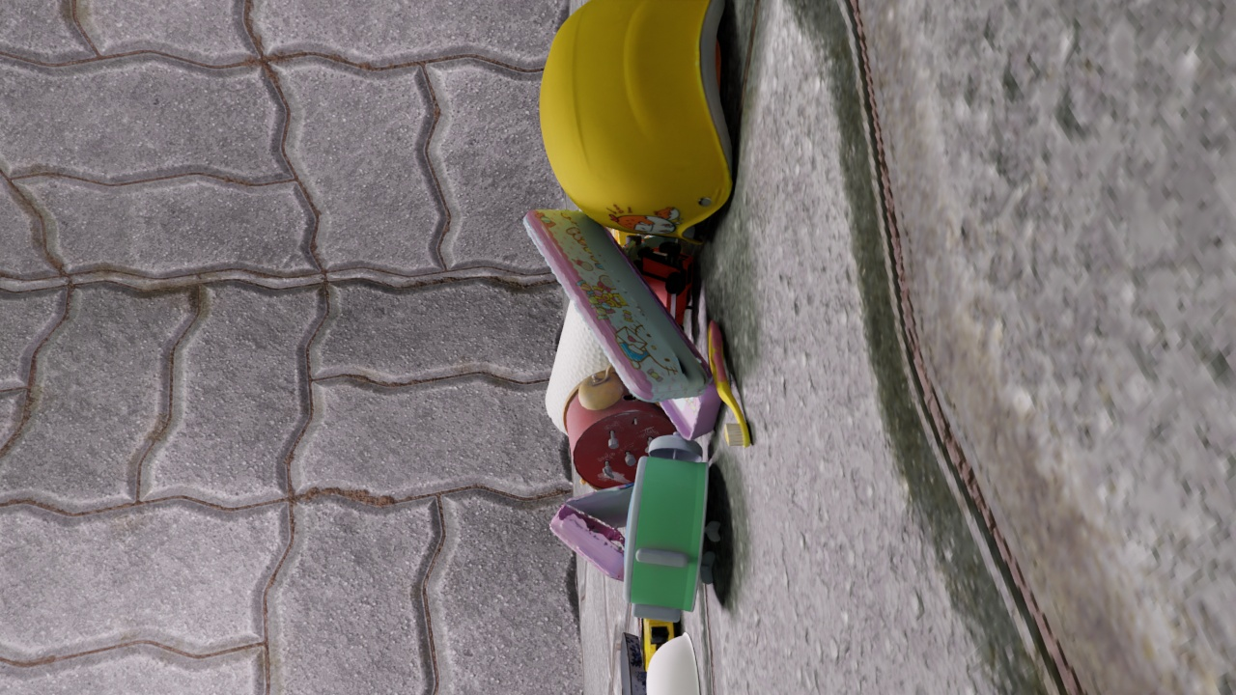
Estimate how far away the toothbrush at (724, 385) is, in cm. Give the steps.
Opposite edges: (712, 320), (740, 446)
True size across the view ≈ 9.7 cm
Size in the image = √((740 − 712)² + (446 − 320)²) = 129 px
Focal length ≈ 890 px
Distance = focal length × true size / size in the image = 890 × 9.7 / 129 = 66.9 cm
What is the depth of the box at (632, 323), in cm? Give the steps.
Opposite edges: (555, 209), (705, 433)
True size across the view ≈ 22.4 cm
Size in the image = √((705 − 555)² + (433 − 209)²) = 270 px
Distance = focal length × true size / size in the image = 890 × 22.4 / 270 = 73.8 cm
